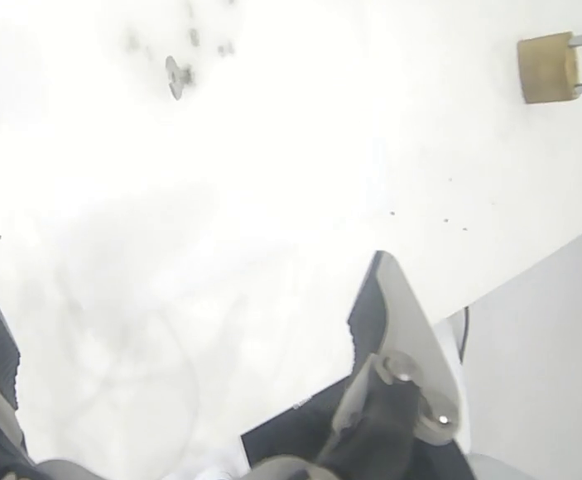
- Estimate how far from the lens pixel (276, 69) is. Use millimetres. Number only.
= 220
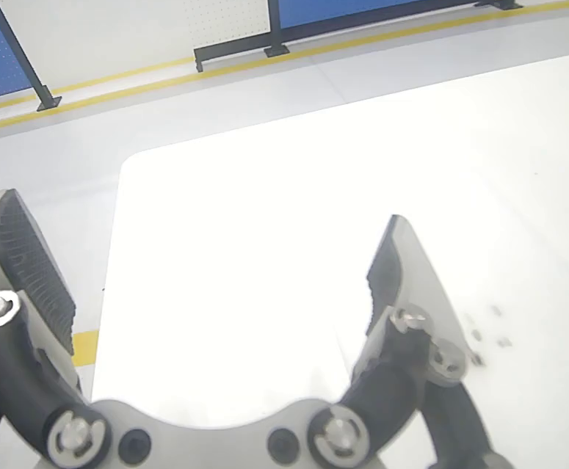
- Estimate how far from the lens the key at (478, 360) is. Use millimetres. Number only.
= 280
